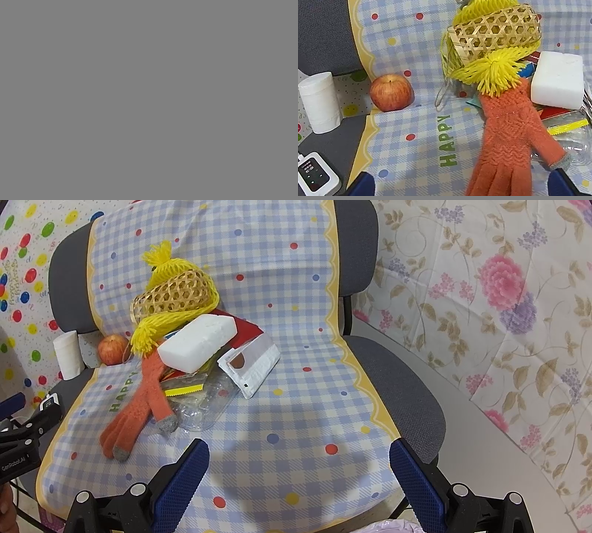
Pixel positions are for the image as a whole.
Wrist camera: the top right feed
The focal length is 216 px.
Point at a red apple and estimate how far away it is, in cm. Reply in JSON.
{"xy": [391, 97], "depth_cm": 38.0}
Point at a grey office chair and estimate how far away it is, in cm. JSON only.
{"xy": [315, 18], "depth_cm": 31.8}
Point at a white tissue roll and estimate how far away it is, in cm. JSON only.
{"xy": [320, 102], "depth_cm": 34.1}
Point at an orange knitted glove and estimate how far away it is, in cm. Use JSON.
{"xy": [503, 158], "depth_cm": 24.9}
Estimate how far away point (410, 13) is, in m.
0.347
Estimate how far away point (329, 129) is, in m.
0.369
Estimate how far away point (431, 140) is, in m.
0.327
